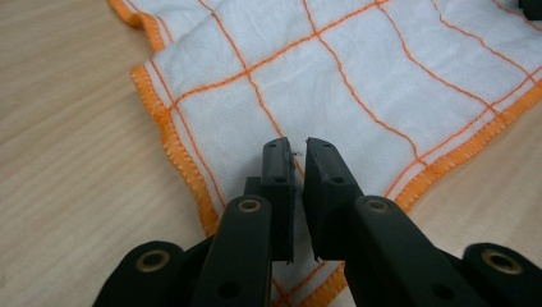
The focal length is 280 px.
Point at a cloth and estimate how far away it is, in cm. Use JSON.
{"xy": [358, 70], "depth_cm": 14.0}
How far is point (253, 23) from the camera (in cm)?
15.5
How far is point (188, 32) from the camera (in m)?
0.150
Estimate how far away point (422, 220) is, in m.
0.107
